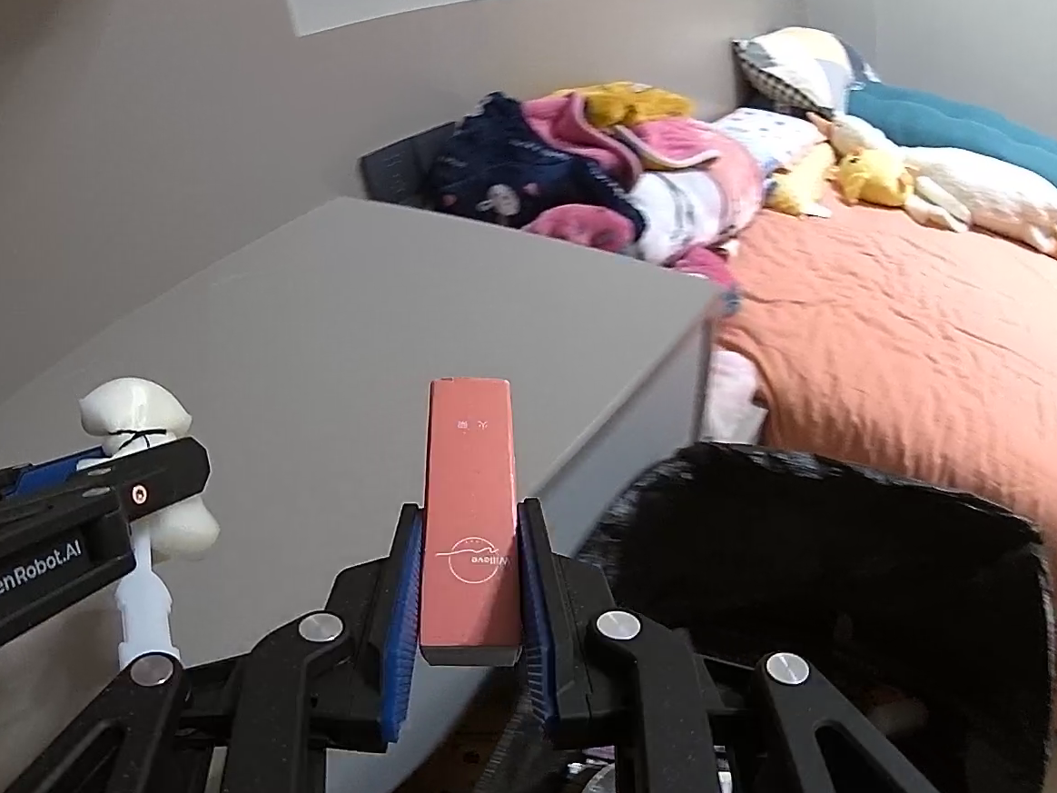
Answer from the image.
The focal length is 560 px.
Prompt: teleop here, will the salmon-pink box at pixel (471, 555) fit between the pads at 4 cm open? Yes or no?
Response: Yes.

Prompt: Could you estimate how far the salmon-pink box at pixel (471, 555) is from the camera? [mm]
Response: Around 107 mm.

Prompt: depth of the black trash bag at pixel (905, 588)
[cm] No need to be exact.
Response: Around 32 cm.

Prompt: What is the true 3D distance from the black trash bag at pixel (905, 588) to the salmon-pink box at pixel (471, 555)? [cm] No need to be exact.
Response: Around 43 cm.

